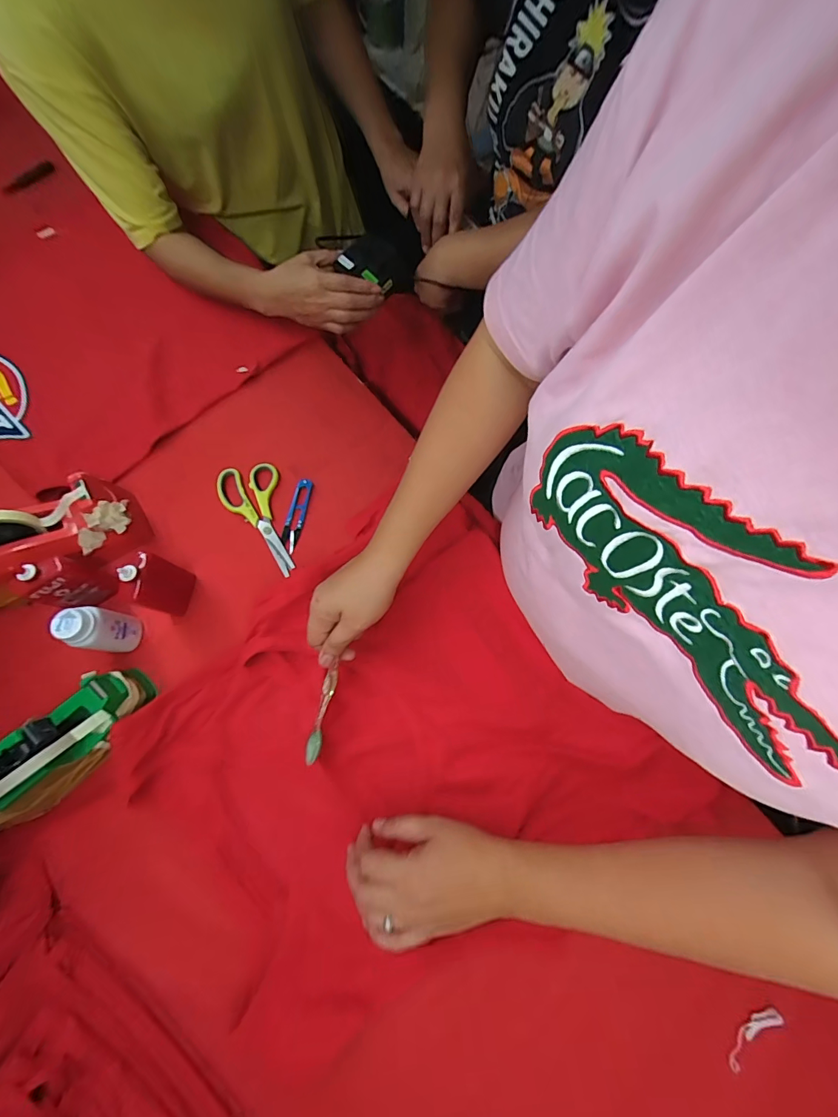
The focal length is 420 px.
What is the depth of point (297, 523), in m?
0.565
